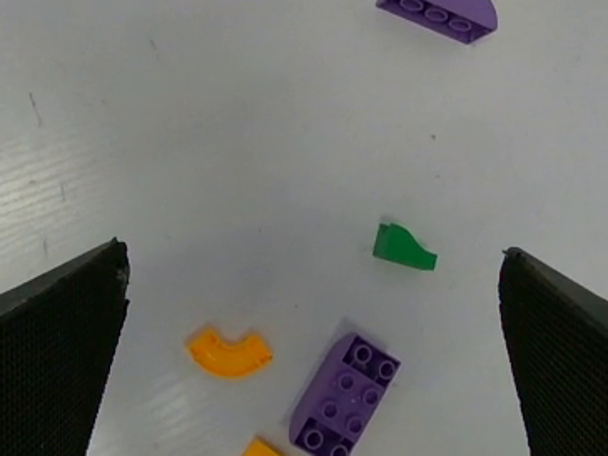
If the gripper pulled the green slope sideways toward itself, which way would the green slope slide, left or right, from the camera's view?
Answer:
left
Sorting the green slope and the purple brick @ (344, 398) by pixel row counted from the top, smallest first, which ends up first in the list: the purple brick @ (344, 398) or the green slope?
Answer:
the green slope
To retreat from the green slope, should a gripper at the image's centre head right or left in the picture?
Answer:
left
